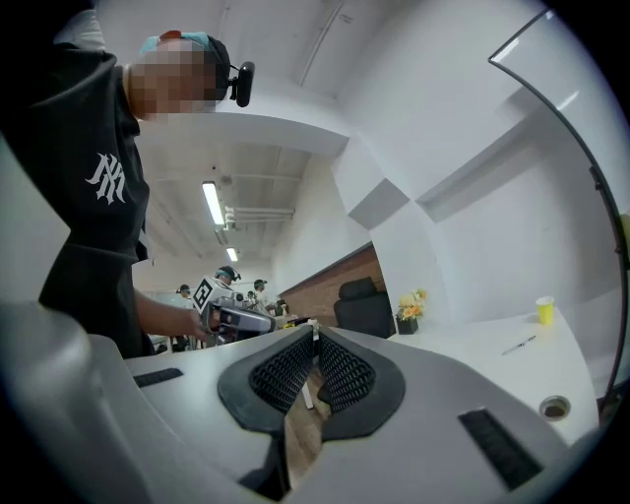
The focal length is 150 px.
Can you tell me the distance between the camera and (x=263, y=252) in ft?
16.738

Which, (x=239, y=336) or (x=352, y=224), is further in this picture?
(x=352, y=224)

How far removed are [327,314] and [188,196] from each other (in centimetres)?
346.8

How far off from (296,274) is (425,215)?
8.242 feet

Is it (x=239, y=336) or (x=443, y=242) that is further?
(x=443, y=242)

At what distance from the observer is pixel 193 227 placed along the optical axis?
3.279 meters

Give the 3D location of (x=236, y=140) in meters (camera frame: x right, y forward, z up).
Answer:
(-0.550, 0.813, 0.785)

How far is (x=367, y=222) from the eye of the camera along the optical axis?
3.456 feet

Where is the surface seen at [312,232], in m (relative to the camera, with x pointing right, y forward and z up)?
(-0.052, 2.178, 0.303)

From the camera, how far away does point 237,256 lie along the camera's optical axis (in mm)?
4697

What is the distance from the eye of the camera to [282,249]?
3.887 meters

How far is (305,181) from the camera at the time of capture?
229.2cm

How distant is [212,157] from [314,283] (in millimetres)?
2678

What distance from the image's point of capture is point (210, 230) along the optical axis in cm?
357.7

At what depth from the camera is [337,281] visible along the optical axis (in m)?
1.934

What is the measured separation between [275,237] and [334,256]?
3018mm

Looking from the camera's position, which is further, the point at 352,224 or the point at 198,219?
the point at 198,219

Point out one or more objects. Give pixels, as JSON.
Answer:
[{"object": "pen", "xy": [519, 346]}]
